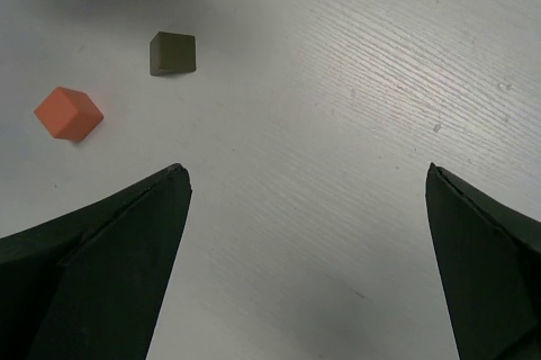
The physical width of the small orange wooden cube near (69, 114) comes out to 1.6 inches.
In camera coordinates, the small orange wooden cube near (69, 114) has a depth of 13.1 inches.
